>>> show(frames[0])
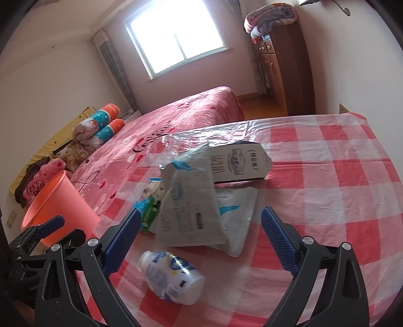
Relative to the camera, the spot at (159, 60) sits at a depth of 219.5 centimeters.
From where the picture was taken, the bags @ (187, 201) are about 17.9 centimeters away.
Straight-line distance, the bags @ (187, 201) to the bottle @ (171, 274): 8.7 centimeters.
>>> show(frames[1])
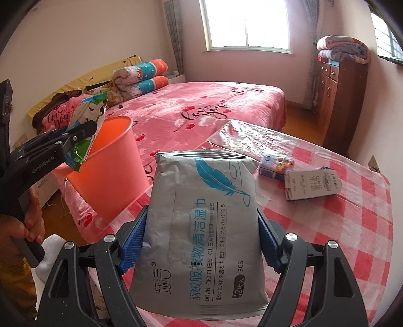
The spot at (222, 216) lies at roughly 9.5 centimeters from the camera.
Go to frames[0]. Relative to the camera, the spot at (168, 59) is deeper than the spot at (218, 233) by 200.9 centimeters.
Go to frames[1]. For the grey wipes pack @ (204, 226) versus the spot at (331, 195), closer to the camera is the grey wipes pack @ (204, 226).
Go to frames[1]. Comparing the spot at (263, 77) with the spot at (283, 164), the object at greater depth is the spot at (263, 77).
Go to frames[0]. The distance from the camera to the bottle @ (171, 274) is 13.2 centimeters.
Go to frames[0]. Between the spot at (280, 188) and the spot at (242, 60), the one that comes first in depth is the spot at (280, 188).
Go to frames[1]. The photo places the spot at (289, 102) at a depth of 201.0 centimeters.
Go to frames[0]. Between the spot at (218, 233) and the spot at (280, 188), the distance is 10.8 centimeters.
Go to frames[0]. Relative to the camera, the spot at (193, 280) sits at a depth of 12.0 centimeters.
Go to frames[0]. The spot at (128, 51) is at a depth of 198.4 centimeters.
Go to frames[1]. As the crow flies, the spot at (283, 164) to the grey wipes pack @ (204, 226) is 26.5 centimeters.
